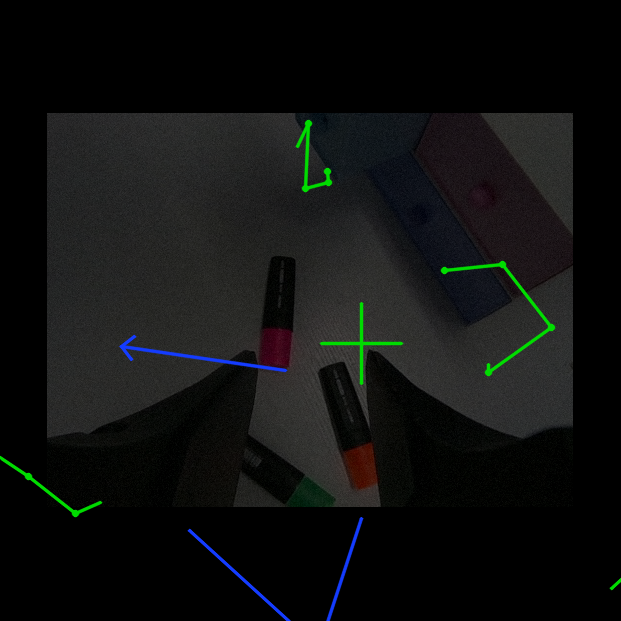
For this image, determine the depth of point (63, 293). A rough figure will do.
~35 centimetres.

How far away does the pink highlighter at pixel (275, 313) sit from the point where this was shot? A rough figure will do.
~34 centimetres.

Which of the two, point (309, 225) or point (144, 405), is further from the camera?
Point (309, 225).

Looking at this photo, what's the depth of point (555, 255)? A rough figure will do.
~24 centimetres.

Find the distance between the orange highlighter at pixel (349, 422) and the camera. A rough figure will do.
~32 centimetres.

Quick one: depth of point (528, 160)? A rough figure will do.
~24 centimetres.

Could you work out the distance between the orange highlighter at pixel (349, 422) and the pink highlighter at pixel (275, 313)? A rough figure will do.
~11 centimetres.

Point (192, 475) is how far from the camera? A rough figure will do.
~8 centimetres.

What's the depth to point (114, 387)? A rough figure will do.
~33 centimetres.

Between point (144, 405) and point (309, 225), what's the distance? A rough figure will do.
~23 centimetres.

